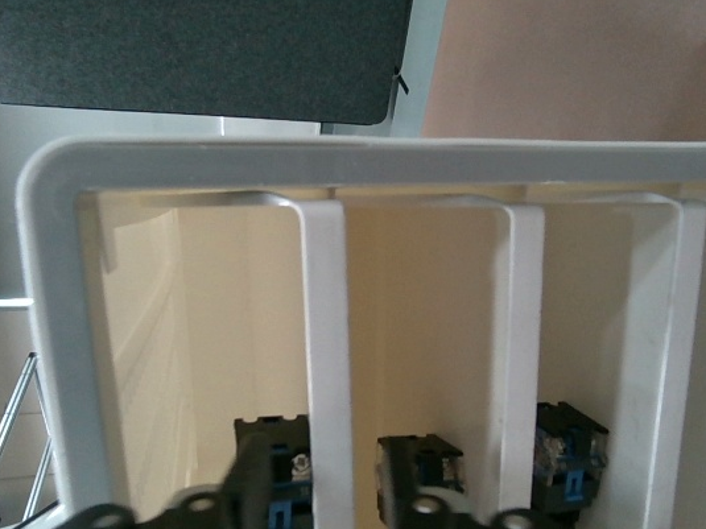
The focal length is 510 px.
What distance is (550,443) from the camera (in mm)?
223

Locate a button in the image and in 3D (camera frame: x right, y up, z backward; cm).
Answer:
[277, 501], at (-2.7, -8.4, -17.7)

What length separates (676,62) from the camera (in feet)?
0.950

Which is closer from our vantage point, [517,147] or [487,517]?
[517,147]

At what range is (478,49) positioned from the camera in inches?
19.67

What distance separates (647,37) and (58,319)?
1.127 feet

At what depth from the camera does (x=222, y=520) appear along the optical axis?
0.362 feet

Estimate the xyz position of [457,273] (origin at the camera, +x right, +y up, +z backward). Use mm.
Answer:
(42, -4, -206)

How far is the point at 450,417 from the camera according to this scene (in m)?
0.224

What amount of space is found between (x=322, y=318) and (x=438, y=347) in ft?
0.337

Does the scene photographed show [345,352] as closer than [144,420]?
Yes

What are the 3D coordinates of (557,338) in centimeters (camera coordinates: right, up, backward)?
(10.2, -3.7, -25.3)

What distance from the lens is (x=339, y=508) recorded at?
0.506ft

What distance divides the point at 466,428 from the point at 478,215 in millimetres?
90

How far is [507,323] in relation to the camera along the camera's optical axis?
0.554 feet

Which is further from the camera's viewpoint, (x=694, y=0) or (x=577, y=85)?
(x=577, y=85)

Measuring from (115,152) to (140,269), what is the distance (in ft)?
0.284

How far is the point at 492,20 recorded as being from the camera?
0.474 m
